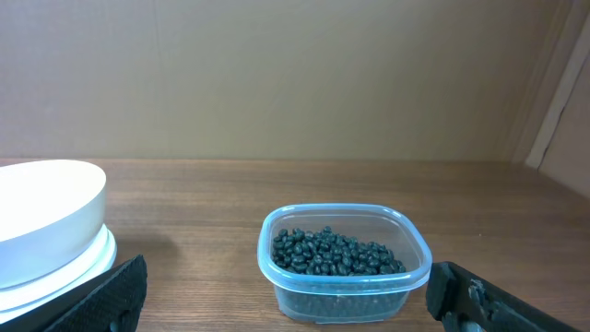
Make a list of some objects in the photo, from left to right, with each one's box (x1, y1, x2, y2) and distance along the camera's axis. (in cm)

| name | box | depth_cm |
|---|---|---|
| white bowl | [0, 160, 106, 288] | 35.8 |
| white plate | [0, 225, 109, 312] | 26.5 |
| clear plastic container | [257, 204, 432, 324] | 26.0 |

